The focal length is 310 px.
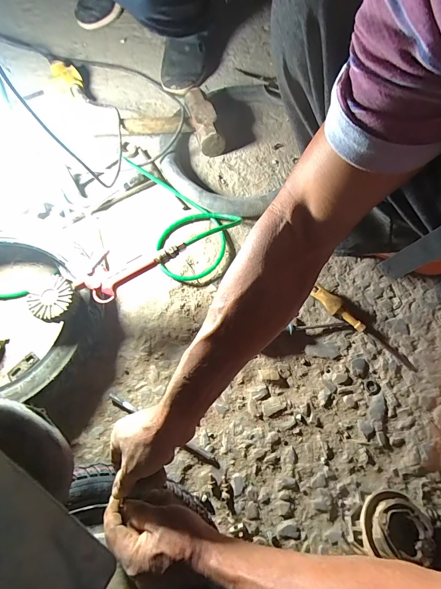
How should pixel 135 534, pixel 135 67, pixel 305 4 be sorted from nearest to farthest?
pixel 305 4 < pixel 135 534 < pixel 135 67

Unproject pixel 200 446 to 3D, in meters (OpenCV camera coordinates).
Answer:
(-0.032, 0.238, 0.490)

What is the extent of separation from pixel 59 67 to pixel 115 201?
40.5 centimetres

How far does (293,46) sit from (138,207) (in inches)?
18.00

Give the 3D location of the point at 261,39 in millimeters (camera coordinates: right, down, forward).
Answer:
(114, -702, 859)

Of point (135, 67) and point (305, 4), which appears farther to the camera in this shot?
point (135, 67)

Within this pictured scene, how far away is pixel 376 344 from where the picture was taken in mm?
541

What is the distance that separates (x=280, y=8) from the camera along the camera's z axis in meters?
0.264

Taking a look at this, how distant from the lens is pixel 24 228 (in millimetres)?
566

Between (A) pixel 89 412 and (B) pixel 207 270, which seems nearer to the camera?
(A) pixel 89 412

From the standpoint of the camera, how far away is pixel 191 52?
2.563ft

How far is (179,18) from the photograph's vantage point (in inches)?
23.35

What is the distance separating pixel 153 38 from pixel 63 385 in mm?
893

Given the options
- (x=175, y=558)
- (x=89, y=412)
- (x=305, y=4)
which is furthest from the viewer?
(x=89, y=412)

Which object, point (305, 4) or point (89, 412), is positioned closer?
point (305, 4)

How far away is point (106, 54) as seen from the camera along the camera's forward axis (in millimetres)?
814

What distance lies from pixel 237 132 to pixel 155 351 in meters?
0.577

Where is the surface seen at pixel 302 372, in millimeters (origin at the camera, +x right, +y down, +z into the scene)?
(141, 133, 533)

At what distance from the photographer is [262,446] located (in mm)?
491

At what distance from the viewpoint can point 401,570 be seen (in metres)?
0.243

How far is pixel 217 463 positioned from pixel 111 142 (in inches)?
25.94

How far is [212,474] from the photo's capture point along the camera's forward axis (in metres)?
0.478

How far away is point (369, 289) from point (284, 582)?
45.7cm
